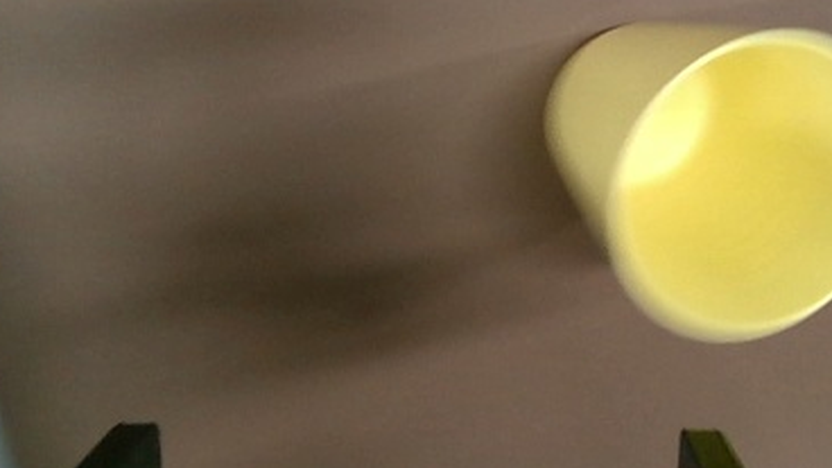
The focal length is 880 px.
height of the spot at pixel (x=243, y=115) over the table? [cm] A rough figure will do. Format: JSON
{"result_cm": 0}
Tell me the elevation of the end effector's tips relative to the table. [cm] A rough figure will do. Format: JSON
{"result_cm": 12}
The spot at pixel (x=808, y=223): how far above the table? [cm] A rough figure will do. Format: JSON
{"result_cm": 5}
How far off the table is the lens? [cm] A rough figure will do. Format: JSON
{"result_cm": 26}
